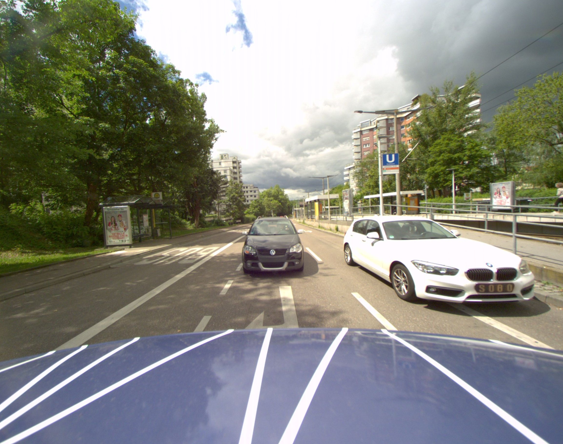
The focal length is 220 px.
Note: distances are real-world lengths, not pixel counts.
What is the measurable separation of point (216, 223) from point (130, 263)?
32994 millimetres

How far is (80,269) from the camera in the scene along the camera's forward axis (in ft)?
23.0

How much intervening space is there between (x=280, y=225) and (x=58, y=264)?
800 centimetres

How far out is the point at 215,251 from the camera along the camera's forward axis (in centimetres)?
1057

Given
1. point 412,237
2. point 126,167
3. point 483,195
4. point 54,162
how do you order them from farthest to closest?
point 483,195
point 126,167
point 54,162
point 412,237

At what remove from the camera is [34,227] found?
41.2 ft

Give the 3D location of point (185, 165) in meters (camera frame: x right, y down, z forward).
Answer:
(-7.54, -4.39, 16.91)

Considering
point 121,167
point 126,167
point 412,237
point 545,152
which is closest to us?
point 412,237

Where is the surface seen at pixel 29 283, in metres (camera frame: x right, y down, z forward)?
(-6.71, 1.64, 5.60)

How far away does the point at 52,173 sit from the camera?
727cm

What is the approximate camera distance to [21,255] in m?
9.90

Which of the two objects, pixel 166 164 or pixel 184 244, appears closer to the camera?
pixel 184 244

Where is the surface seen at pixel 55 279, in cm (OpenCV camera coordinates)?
(-632, 161, 591)

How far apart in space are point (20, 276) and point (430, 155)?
188 ft

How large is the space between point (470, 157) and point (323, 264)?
49171 mm

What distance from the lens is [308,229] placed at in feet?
84.4

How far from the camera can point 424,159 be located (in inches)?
1813

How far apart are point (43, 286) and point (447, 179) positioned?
50.8 meters

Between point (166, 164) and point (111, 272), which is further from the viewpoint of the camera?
point (166, 164)

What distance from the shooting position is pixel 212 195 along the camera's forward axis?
32221mm

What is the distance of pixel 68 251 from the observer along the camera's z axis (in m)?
11.8

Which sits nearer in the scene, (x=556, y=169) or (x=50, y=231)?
(x=50, y=231)

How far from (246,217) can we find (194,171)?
83.9 ft
